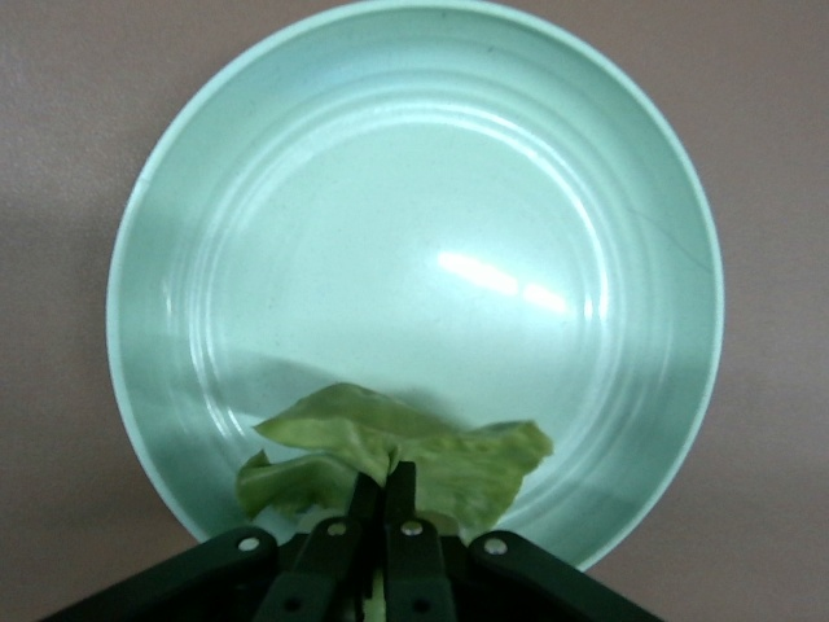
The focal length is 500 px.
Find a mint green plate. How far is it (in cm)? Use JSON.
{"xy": [415, 233], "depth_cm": 17.3}
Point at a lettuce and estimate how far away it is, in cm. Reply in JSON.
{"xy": [389, 454], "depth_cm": 15.0}
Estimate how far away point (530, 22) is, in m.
0.154
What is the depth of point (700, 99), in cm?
19.7
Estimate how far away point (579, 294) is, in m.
0.188
